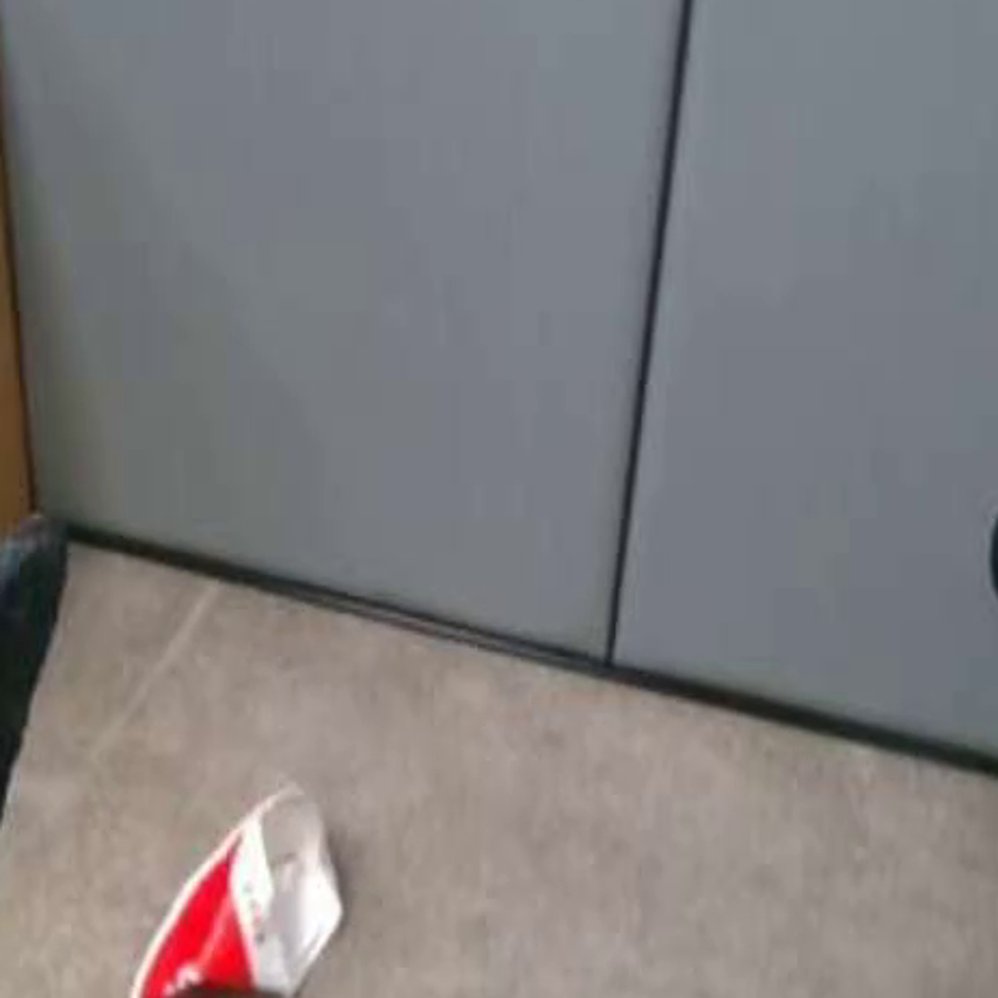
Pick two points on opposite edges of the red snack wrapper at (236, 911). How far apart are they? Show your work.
Physical size ≈ 8.9 cm
Edges: (189, 880), (312, 960)
Size in the image = sqrt((312 - 189)^2 + (960 - 880)^2) = 147 px
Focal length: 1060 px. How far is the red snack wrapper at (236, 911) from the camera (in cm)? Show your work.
Distance = focal length * physical size / size in the image = 1060 * 8.9 / 147 = 64.2 cm
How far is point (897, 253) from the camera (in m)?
0.730
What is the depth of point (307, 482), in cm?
94.1
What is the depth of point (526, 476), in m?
0.879
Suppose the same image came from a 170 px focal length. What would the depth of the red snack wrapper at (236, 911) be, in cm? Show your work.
Distance = focal length * physical size / size in the image = 170 * 8.9 / 147 = 10.3 cm
